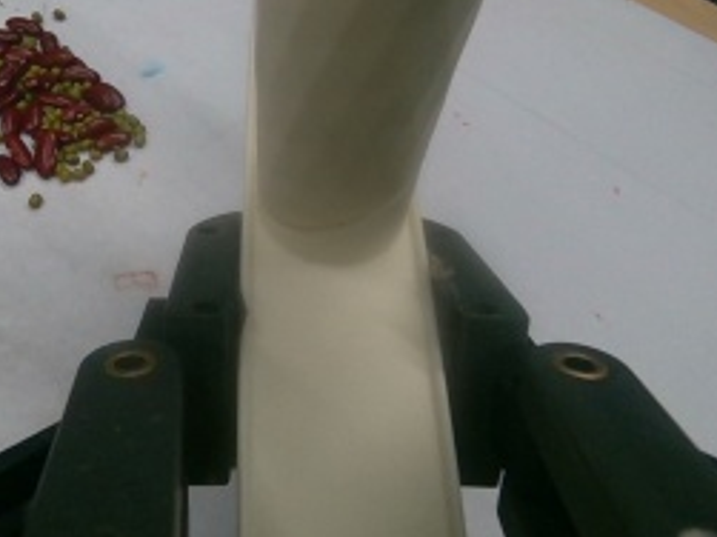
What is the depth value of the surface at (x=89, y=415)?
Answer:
6.1 centimeters
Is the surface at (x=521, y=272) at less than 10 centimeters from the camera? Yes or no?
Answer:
No
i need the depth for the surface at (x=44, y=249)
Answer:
19.4 centimeters
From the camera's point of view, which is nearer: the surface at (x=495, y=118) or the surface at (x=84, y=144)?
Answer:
The surface at (x=84, y=144)
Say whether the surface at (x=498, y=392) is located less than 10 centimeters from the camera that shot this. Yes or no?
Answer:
Yes
